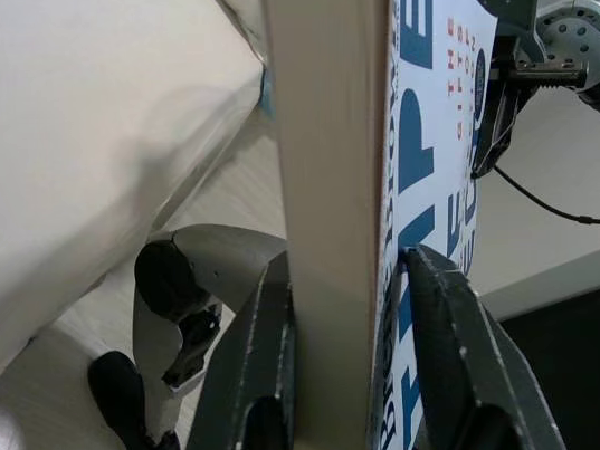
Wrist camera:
closer one (pixel (182, 233), pixel (463, 79))	pixel (463, 79)
shallower of pixel (6, 258) and pixel (344, 28)	pixel (344, 28)
pixel (312, 86) distance from lens (centimetres)	6.5
point-to-point distance pixel (6, 258)–pixel (344, 28) (centimetres)	26.5
pixel (463, 79) ↔ pixel (417, 117) distance (centimetres)	5.9
